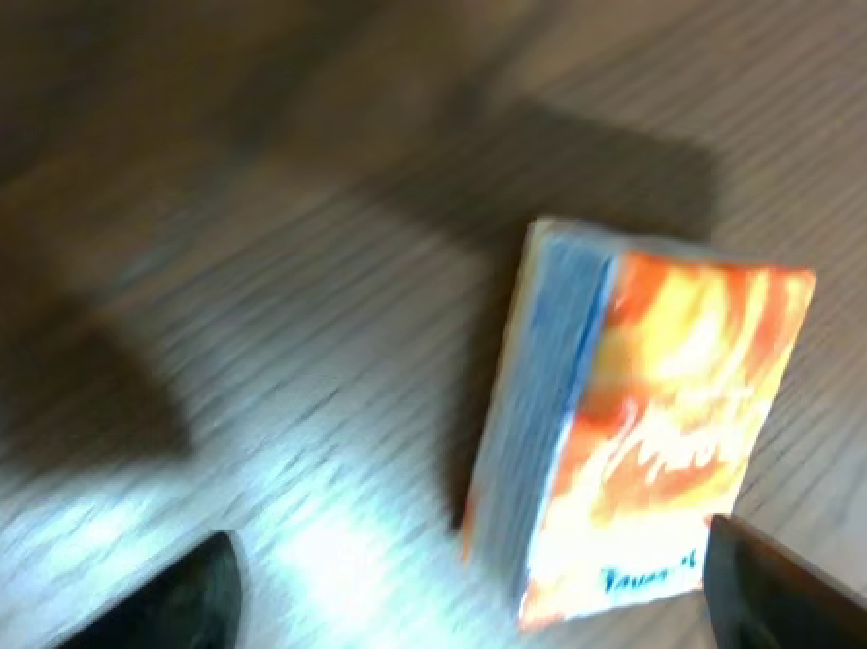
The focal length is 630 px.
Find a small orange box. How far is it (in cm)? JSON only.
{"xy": [648, 420], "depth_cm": 10.7}
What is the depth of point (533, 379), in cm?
11.0
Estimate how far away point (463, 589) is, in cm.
14.5
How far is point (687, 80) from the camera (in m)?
0.122
